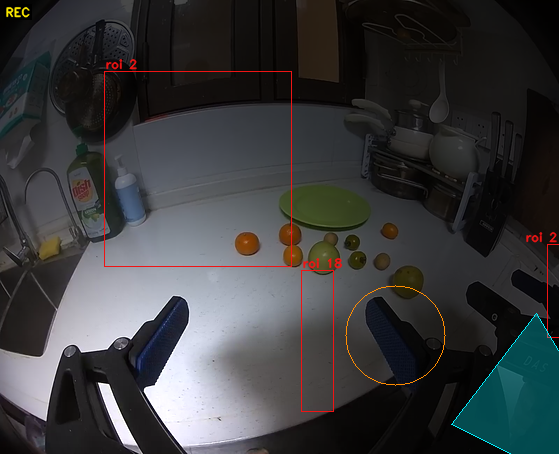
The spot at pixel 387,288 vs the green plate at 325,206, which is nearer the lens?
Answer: The spot at pixel 387,288
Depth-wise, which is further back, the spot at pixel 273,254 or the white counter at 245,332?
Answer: The spot at pixel 273,254
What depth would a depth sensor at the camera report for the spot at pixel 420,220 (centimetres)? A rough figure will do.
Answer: 48cm
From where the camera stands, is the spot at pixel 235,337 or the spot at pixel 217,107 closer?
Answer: The spot at pixel 235,337
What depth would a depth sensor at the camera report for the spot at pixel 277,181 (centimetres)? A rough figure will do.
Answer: 63cm
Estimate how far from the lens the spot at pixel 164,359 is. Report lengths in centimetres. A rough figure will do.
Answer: 7cm
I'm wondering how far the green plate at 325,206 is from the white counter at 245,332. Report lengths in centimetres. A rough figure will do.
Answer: 37cm
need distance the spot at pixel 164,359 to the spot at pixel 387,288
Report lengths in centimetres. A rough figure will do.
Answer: 32cm
